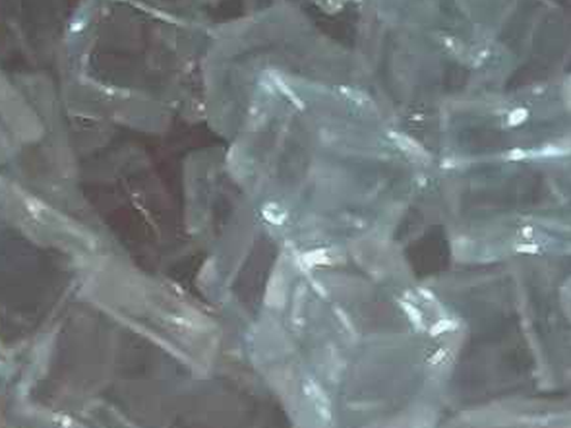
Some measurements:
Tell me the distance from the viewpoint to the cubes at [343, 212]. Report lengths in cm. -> approx. 13.8 cm
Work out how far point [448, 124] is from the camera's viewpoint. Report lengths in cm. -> approx. 14.4 cm
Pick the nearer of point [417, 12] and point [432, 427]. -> point [432, 427]
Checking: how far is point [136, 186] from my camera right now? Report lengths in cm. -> approx. 18.2 cm
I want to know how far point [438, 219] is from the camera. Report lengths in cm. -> approx. 14.1 cm
